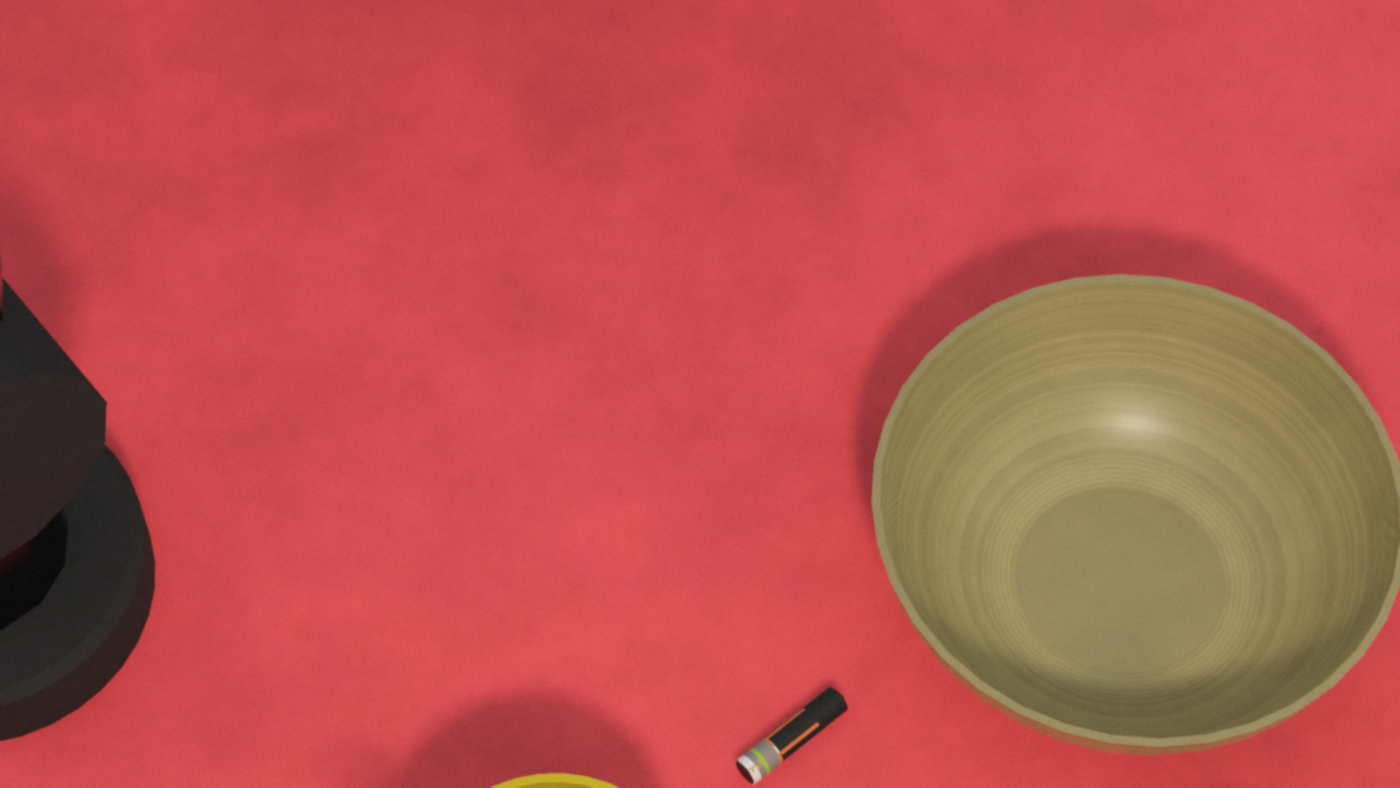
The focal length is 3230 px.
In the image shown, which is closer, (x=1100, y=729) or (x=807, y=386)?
(x=1100, y=729)

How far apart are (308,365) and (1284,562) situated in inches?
14.51

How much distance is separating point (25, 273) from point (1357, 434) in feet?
1.651

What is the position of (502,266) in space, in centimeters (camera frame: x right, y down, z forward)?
(-7.6, -4.9, 123.8)

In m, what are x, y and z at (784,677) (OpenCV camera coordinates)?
(0.030, 0.101, 1.150)

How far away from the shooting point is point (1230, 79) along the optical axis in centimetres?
128.2

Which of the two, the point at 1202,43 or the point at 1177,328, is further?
the point at 1202,43

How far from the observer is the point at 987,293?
1.232 metres

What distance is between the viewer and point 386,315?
122.7 cm

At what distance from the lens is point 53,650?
1117 millimetres

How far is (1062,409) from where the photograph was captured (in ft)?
3.887

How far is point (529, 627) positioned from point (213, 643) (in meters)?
0.113

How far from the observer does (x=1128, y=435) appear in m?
1.188

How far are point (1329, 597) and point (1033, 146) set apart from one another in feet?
0.757

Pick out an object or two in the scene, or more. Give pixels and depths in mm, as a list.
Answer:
- battery (791, 735): 1128 mm

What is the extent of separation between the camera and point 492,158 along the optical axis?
4.144 feet

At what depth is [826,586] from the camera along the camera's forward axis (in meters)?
1.169
